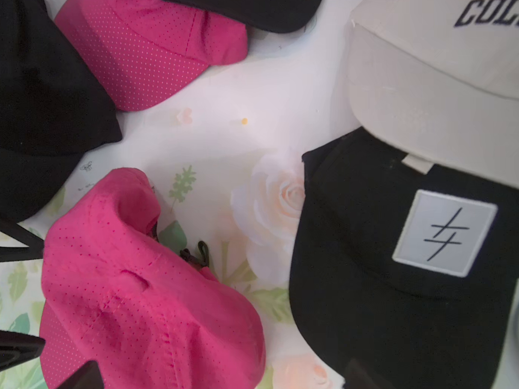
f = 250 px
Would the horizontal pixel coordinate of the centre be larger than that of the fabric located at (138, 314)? yes
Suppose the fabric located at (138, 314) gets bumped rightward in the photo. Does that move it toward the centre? yes
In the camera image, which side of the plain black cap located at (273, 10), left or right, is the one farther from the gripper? right
